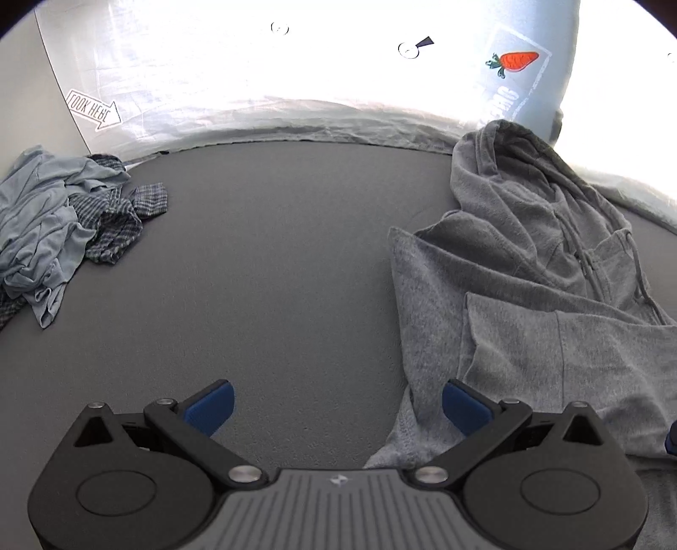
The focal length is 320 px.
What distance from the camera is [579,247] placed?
22.3 cm

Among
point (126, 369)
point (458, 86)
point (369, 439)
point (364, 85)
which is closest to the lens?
point (369, 439)

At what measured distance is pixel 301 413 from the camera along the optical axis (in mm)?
192

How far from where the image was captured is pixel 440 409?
17.4 cm

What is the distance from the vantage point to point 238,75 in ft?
1.32

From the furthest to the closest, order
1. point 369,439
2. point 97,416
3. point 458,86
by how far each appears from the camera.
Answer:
point 458,86 > point 369,439 > point 97,416

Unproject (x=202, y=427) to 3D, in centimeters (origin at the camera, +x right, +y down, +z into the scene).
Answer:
(-5.0, 4.4, 10.4)

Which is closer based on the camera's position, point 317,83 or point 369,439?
point 369,439

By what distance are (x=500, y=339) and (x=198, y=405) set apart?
184mm

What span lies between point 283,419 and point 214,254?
0.597 ft

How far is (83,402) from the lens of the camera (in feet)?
0.65

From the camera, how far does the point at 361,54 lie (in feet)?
1.10

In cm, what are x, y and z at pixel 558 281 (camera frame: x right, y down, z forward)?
(18.2, -2.2, 21.5)

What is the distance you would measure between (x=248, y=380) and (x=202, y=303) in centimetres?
8.9

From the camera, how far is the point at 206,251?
296 mm

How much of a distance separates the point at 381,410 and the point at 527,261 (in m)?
0.16

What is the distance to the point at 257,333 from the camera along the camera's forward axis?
0.23 m

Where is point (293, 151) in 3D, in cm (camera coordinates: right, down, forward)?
(-6.5, -23.1, 42.4)

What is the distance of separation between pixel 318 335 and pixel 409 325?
0.07 meters

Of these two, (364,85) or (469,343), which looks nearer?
(469,343)

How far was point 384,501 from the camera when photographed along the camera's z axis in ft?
0.17

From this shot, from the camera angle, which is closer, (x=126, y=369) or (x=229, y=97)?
(x=126, y=369)

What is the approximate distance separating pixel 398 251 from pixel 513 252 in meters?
0.10
